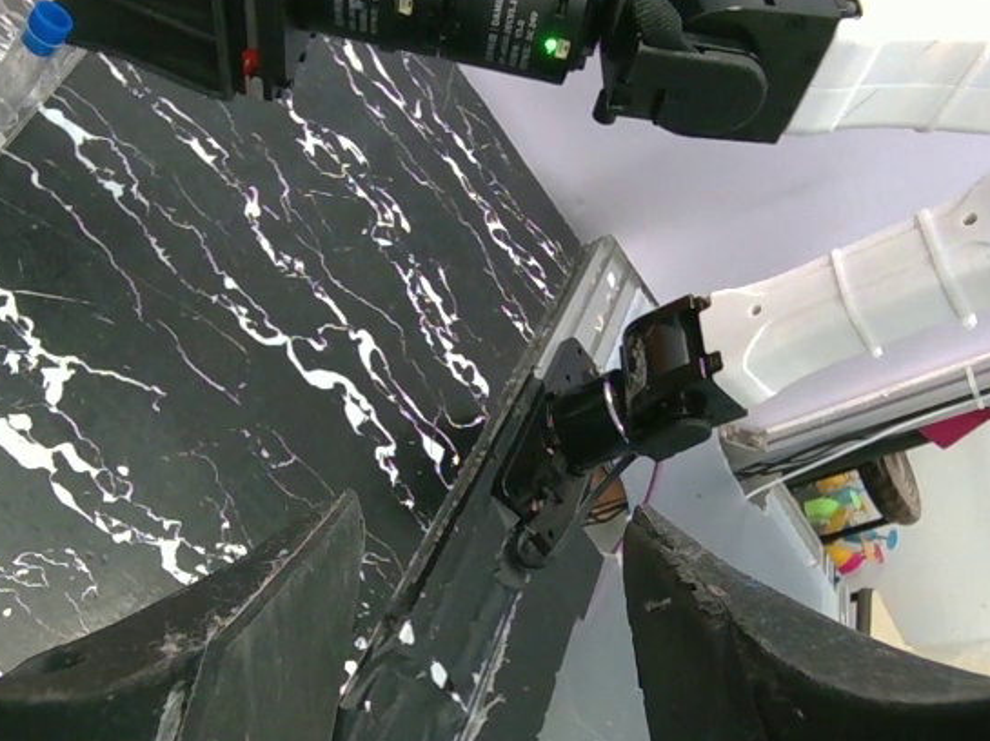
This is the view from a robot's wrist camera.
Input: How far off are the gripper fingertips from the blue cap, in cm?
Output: 25.7 centimeters.
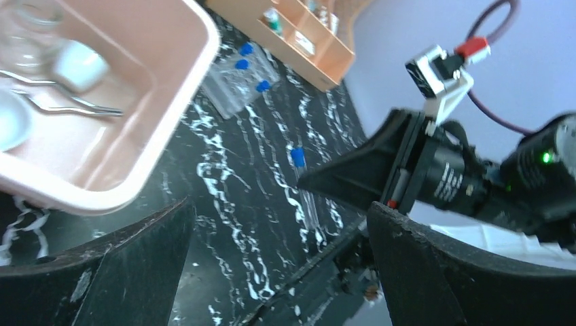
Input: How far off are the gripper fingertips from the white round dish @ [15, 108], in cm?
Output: 26.4 centimeters.
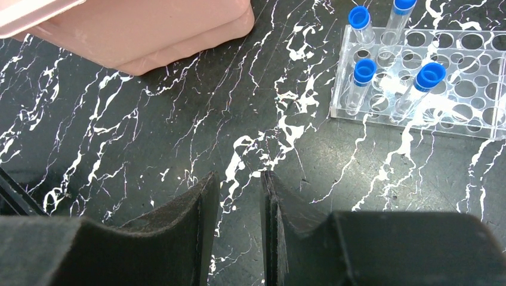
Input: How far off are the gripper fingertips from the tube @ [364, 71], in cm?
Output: 10.5 centimeters.
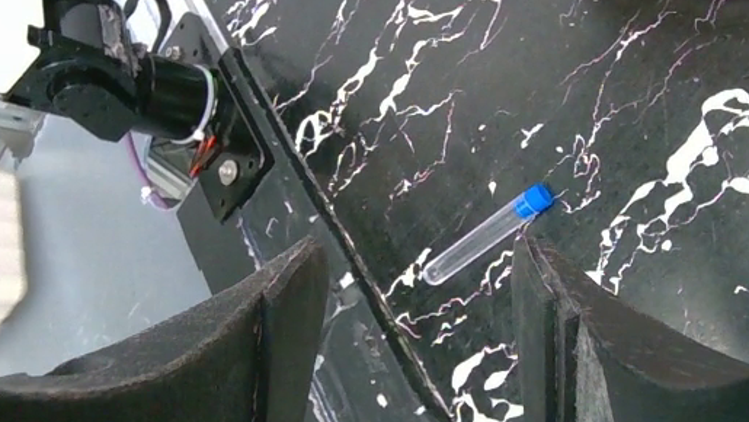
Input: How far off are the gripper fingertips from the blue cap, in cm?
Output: 17.0 centimeters.
